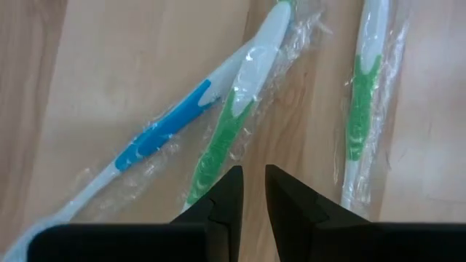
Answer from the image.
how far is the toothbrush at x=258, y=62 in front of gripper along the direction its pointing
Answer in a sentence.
The approach depth from the fingertips to the toothbrush at x=258, y=62 is about 0.035 meters.
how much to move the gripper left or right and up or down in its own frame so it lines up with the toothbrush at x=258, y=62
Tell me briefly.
It's 0.002 meters right and 0.048 meters up.
